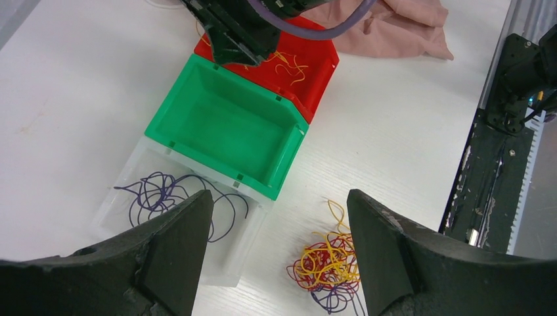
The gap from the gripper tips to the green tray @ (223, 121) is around 299mm.
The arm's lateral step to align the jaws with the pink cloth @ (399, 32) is 197mm right.
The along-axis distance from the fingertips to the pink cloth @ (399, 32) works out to 374mm.
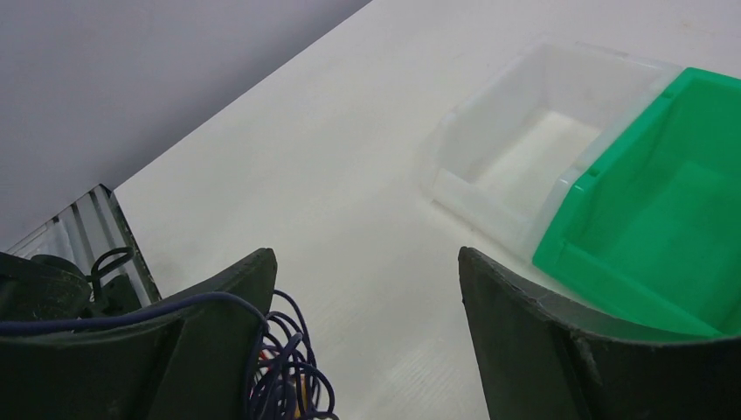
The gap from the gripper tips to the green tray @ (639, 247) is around 254mm.
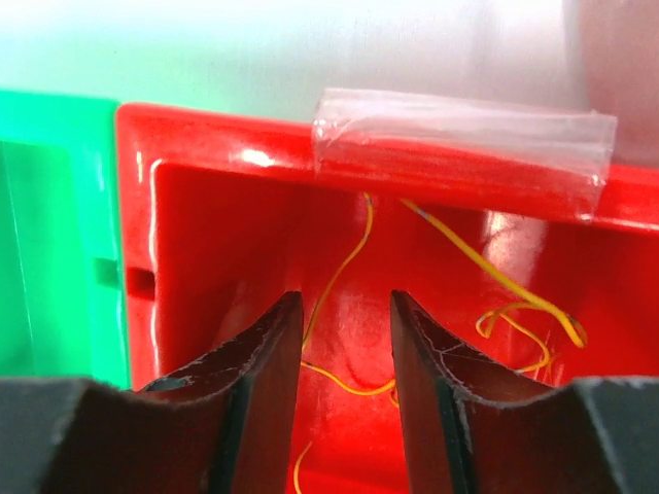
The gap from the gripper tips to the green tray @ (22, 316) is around 154mm.
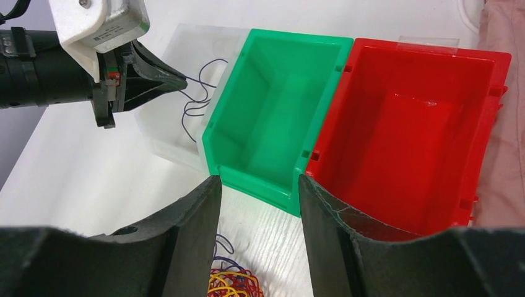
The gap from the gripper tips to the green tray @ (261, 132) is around 206mm.
